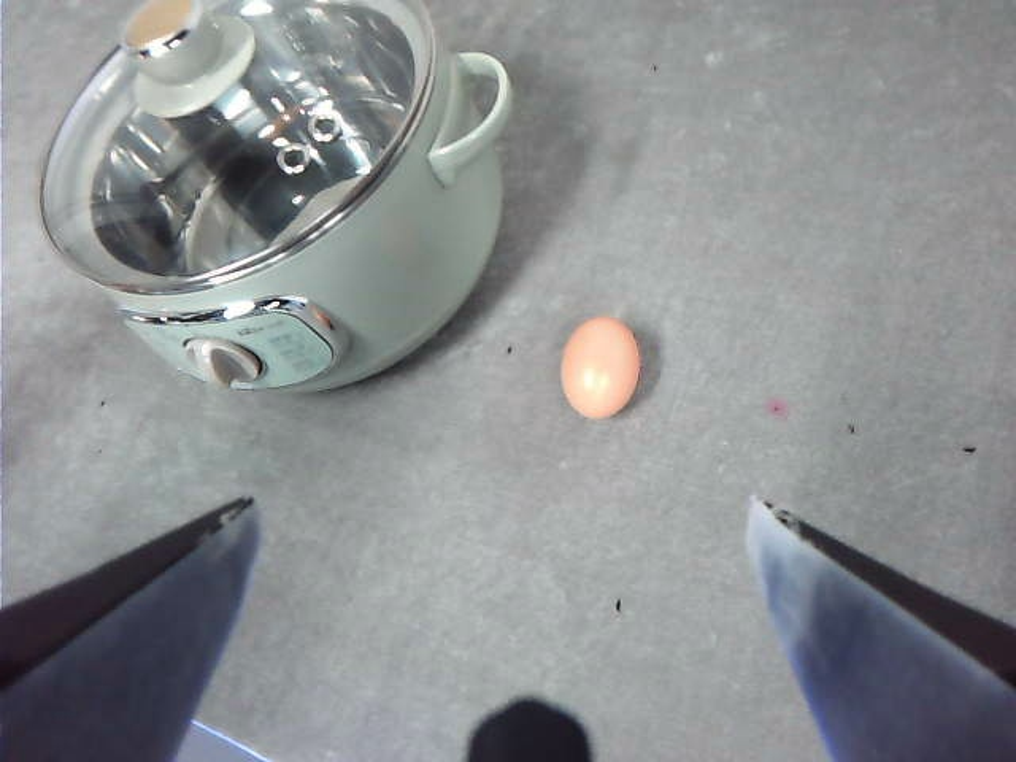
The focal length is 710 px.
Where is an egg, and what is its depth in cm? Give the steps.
Location: (602, 367)
Endpoints: (601, 316), (601, 418)
Span in pixels = 418 - 316 = 102 px
Actual span: about 5.6 cm
Depth = focal length * actual span / span in pixels = 710 * 5.6 / 102 = 39.0 cm
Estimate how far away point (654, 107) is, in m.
0.488
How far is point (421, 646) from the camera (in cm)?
37.4
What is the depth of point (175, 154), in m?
0.445
